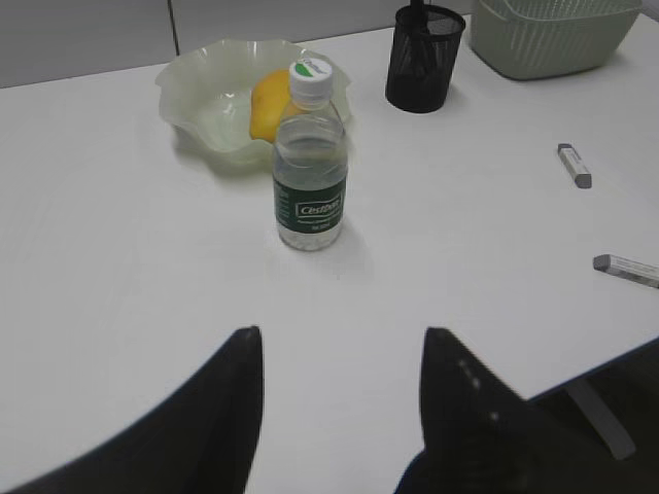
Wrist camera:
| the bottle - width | 0.056m |
